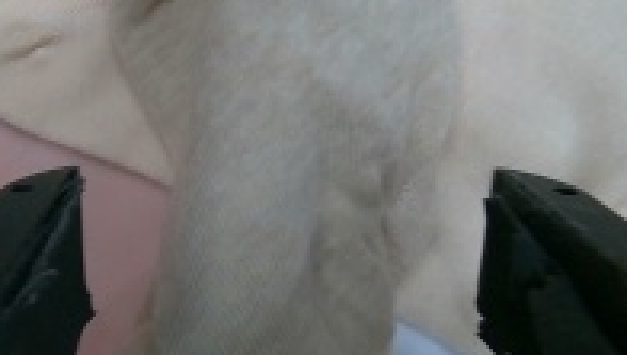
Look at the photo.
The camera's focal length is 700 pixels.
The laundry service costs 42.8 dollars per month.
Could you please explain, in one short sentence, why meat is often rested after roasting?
Resting helps the meat keep more of its juices when it is cut.
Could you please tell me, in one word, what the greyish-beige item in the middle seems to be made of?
Fabric
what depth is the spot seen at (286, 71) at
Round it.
Around 4 in.
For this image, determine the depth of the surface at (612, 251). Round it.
Somewhere near 3 in.
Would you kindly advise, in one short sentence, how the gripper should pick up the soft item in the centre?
Gently pinch a fold of it between the two jaws and lift it slowly.
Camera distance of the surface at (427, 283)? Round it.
Looks like 6 in.
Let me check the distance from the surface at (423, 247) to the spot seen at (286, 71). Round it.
2 in
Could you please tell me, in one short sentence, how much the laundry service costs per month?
The laundry service costs 42.8 dollars per month.
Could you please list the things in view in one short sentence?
There is a greyish-beige piece of cloth, a paler cream cloth, a pink surface, a small bluish-white patch and two dark gripper jaws.
